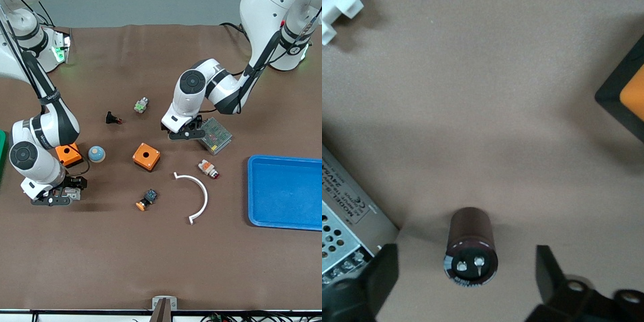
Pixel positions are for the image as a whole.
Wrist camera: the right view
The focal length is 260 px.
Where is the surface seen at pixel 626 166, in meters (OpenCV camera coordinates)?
(0.100, 0.004, 0.181)

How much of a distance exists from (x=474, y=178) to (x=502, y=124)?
41 mm

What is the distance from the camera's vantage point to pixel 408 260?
0.189m

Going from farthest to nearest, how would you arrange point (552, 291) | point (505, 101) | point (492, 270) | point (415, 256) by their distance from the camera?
1. point (415, 256)
2. point (505, 101)
3. point (492, 270)
4. point (552, 291)

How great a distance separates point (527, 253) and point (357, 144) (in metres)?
0.142

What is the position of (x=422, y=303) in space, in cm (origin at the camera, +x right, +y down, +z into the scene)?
(-4.7, 11.0, 19.8)

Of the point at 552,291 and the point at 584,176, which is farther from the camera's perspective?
the point at 584,176

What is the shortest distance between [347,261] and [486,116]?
128 millimetres

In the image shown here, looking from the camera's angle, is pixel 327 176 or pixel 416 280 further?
pixel 416 280

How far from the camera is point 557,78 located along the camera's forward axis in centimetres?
16.6

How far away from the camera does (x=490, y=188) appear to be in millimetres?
180

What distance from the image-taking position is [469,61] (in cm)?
16.1

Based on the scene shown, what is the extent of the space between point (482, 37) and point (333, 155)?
0.122 meters

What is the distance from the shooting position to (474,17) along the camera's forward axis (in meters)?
0.156

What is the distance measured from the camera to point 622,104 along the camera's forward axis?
0.472ft

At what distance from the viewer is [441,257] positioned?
0.622 ft

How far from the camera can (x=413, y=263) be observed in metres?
0.190
